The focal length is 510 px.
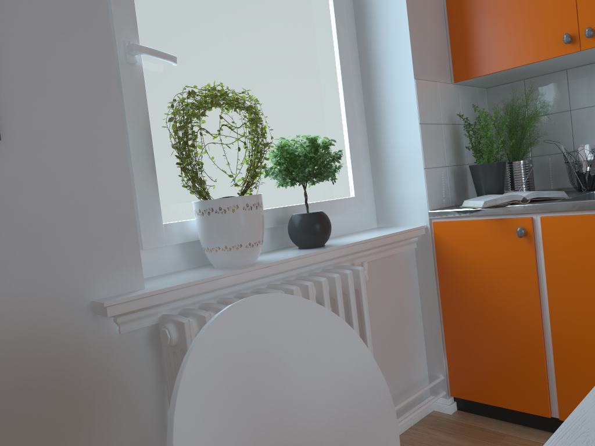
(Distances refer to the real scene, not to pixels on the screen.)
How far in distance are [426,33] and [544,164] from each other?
0.85 metres

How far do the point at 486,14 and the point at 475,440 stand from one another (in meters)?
1.73

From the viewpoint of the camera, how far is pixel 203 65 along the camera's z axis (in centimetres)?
170

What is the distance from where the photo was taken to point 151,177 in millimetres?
1539

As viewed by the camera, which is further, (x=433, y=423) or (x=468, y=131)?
(x=468, y=131)

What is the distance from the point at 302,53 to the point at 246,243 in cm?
91

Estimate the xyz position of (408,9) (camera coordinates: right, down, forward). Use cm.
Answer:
(52, -86, 213)

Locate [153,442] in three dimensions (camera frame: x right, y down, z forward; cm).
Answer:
(-33, 58, 133)

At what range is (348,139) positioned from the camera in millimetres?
2197

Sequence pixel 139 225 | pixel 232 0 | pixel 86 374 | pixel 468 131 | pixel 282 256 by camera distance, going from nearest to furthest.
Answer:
pixel 86 374, pixel 139 225, pixel 282 256, pixel 232 0, pixel 468 131

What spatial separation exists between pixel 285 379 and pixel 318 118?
152 centimetres

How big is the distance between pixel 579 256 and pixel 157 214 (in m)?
1.41

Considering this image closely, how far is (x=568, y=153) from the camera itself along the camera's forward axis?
7.51 ft

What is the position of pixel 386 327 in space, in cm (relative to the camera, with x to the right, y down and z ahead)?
(42, 44, 205)

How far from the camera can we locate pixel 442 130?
2261mm

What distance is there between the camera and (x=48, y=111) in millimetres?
1187

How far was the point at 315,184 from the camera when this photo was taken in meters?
1.87

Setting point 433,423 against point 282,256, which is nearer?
point 282,256

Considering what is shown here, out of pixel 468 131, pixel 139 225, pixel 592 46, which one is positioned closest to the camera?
pixel 139 225

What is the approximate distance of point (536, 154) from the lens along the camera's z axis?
246 centimetres

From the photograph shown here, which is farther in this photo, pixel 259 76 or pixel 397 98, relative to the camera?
pixel 397 98

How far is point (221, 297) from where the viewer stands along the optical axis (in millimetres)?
1490

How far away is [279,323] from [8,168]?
76 cm
